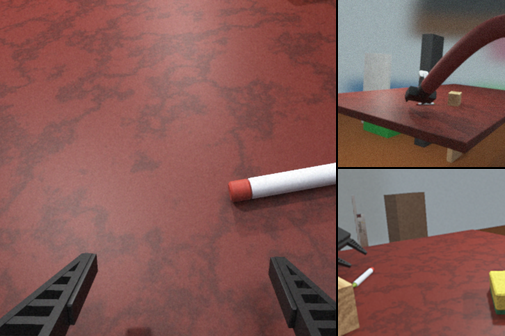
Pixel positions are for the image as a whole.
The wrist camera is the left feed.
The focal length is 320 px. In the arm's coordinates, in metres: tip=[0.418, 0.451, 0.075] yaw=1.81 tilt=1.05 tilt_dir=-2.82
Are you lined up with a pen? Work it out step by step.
Pen: pixel (324, 175)
Where the gripper would land if lowered vertically: (189, 284)
Gap right in the picture ≈ 0.064 m
Gap up in the picture ≈ 0.046 m
Picture right, in the arm's axes = (cos(yaw), sin(yaw)) = (cos(1.81), sin(1.81)) = (-0.237, 0.972)
Picture up, in the arm's axes = (-sin(yaw), cos(yaw)) = (-0.972, -0.237)
Move = gap right × picture right + gap up × picture up = 0.064 × (-0.237, 0.972) + 0.046 × (-0.972, -0.237) = (-0.060, 0.051) m
Goal = tip + move = (0.418, 0.451) + (-0.060, 0.051) = (0.358, 0.502) m
Distance to move = √((-0.060)² + 0.051²) = 0.079 m
Lined up (within 0.02 m)? 0.079 ≥ 0.02, so no
